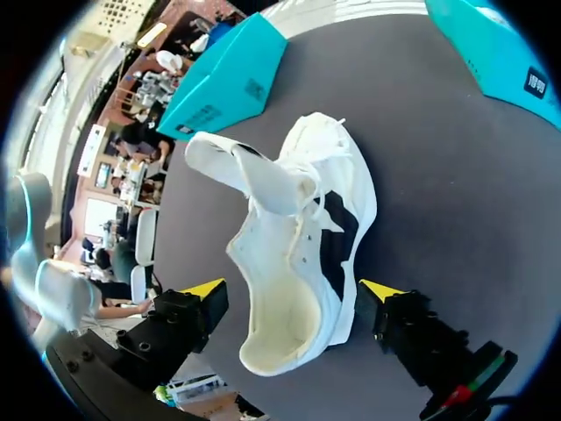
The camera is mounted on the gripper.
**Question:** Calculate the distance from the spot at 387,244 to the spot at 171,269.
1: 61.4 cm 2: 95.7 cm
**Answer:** 1: 61.4 cm

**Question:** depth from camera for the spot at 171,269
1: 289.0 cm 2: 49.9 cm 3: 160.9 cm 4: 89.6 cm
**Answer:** 2: 49.9 cm

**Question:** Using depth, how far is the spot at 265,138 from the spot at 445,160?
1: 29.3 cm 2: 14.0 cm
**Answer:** 1: 29.3 cm

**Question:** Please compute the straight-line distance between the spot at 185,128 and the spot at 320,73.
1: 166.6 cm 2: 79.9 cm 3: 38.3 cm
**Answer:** 3: 38.3 cm

